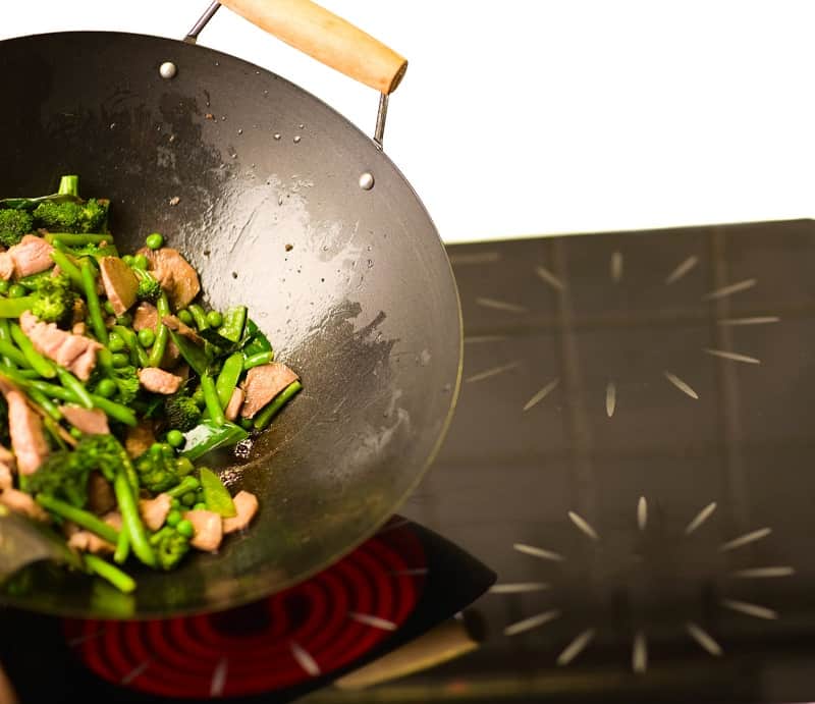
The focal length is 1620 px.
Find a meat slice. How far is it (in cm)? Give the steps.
Location: (61, 345)
Edges: (19, 319), (95, 366)
Size in the image = √((95 - 19)² + (366 - 319)²) = 89 px
Actual size ≈ 5.7 cm
Distance from the camera = focal length · actual size / size in the image = 1620 · 5.7 / 89 = 103.8 cm
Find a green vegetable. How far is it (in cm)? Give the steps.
Location: (211, 438)
Edges: (184, 446), (245, 430)
Size in the image = √((245 - 184)² + (446 - 430)²) = 63 px
Actual size ≈ 4.2 cm
Distance from the camera = focal length · actual size / size in the image = 1620 · 4.2 / 63 = 108.0 cm
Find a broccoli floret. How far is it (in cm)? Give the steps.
Location: (72, 215)
Edges: (34, 216), (107, 215)
Size in the image = √((107 - 34)² + (216 - 215)²) = 73 px
Actual size ≈ 5.1 cm
Distance from the camera = focal length · actual size / size in the image = 1620 · 5.1 / 73 = 113.2 cm
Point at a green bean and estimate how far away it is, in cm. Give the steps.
Location: (132, 520)
Edges: (117, 472), (150, 566)
Size in the image = √((150 - 117)² + (566 - 472)²) = 100 px
Actual size ≈ 6.1 cm
Distance from the camera = focal length · actual size / size in the image = 1620 · 6.1 / 100 = 98.8 cm
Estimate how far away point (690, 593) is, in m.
1.03
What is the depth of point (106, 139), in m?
1.15
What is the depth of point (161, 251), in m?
1.16
